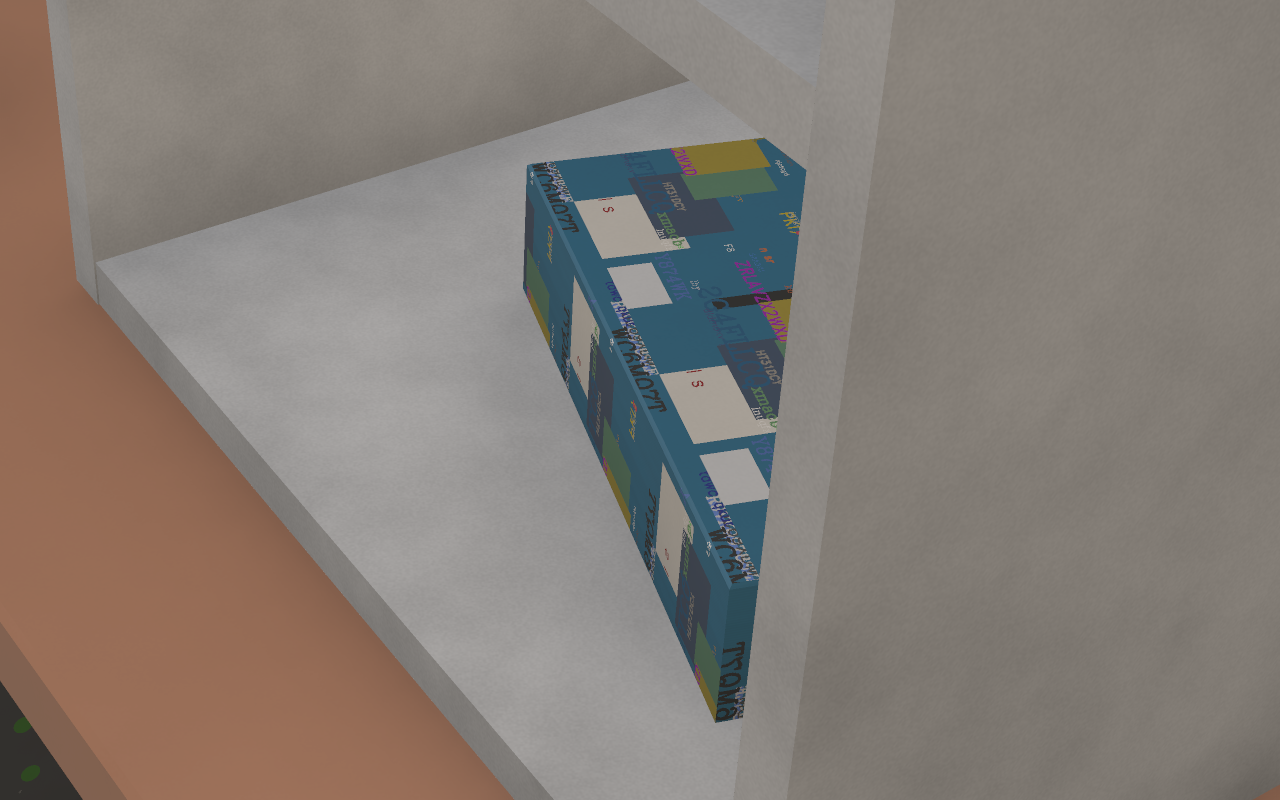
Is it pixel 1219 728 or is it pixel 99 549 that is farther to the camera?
pixel 99 549

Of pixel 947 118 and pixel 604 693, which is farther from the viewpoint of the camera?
pixel 604 693

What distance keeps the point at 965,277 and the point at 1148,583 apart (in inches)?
4.11

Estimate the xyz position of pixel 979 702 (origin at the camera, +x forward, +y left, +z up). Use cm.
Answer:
(40.8, -5.8, -5.2)

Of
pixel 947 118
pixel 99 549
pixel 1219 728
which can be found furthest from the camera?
pixel 99 549

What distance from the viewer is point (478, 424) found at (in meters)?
0.561

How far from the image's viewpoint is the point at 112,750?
494 mm

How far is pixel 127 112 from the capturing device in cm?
58.5

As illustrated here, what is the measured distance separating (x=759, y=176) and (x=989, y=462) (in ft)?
0.735

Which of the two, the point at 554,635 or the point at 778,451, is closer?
the point at 778,451

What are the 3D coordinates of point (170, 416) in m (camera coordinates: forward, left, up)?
(0.582, 0.115, -0.004)

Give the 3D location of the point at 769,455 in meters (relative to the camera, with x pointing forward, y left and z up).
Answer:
(0.497, -0.027, -0.012)

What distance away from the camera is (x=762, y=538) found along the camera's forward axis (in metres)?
0.476

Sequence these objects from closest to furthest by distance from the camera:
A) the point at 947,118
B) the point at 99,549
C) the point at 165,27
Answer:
the point at 947,118 < the point at 99,549 < the point at 165,27

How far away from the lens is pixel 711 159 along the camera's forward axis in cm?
58.7

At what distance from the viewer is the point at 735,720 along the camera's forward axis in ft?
1.604

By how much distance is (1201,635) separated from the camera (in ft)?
1.453

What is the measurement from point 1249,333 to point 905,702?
0.083 metres

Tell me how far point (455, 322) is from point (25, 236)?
13.0 cm

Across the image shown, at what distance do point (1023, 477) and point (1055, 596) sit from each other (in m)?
0.035

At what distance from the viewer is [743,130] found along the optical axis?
67.2 centimetres

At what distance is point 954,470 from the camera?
36.4 centimetres

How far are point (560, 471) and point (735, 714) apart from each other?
8.7cm
